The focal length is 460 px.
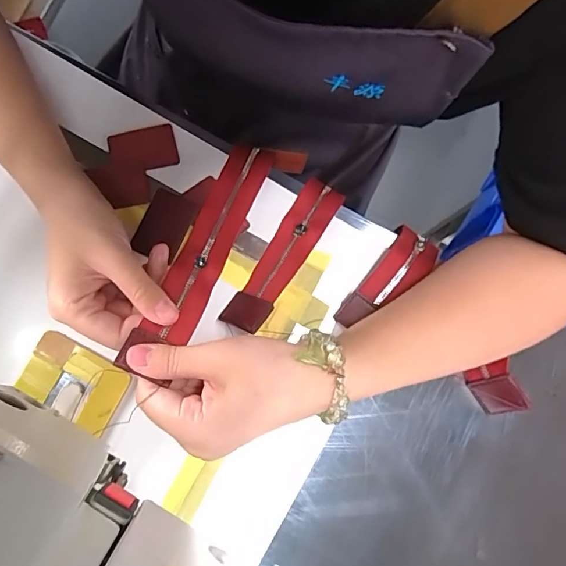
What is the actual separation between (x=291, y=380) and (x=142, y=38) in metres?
0.428

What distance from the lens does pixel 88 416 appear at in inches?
11.85

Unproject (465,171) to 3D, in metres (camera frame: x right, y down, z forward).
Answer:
(0.496, -0.308, 1.354)

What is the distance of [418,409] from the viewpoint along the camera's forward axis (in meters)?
0.342

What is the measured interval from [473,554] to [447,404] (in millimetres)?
100

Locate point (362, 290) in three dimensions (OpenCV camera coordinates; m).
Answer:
(0.056, 0.006, 0.345)

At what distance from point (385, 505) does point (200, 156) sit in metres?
0.289

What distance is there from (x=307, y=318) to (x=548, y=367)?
0.178m

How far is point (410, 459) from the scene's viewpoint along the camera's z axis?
33.7cm

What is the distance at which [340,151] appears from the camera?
494mm

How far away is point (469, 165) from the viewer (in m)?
1.352

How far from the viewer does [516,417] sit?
352 millimetres

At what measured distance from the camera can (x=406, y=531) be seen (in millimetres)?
328

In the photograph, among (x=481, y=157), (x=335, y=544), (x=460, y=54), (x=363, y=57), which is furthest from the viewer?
(x=481, y=157)

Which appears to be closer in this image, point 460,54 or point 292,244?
point 460,54

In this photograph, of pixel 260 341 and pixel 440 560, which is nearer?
pixel 260 341

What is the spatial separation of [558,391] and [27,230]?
41.0cm

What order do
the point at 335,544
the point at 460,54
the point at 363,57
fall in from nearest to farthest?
1. the point at 460,54
2. the point at 363,57
3. the point at 335,544

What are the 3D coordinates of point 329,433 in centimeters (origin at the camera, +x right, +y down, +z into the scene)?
(3.1, 10.6, 32.9)

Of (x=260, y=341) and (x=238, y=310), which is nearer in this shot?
(x=260, y=341)

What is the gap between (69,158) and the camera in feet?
0.998

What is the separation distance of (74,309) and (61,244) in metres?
0.042

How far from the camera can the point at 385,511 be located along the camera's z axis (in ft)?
1.078
